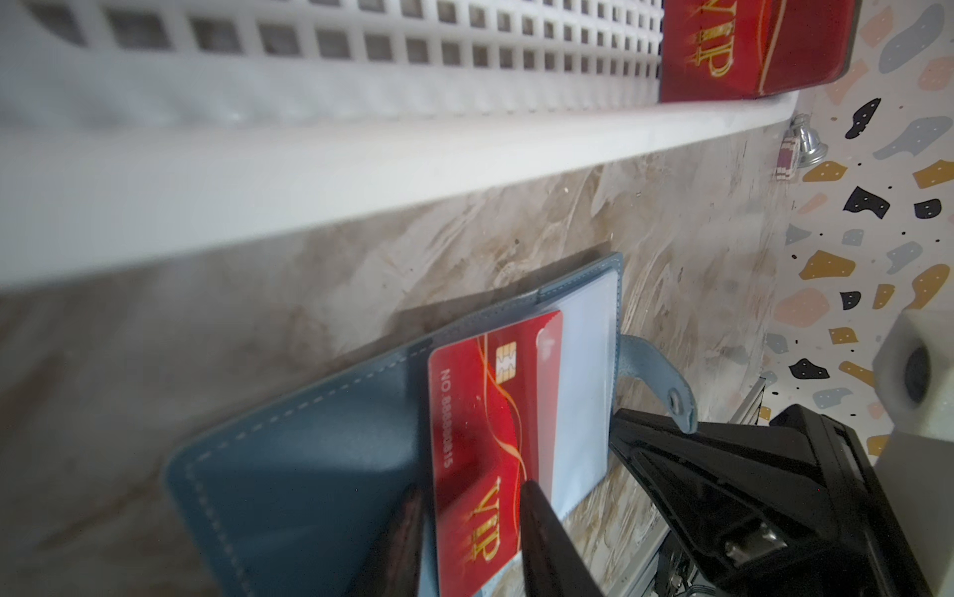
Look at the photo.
- Were the photo reflected across its vertical midline, where would the card holder @ (286, 488) end up, right or left? Answer in JSON.
- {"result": "right"}
- If someone accidentally deleted half the image and the part of the card holder @ (286, 488) survived, which half went, left or right? Answer in JSON.
- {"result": "right"}
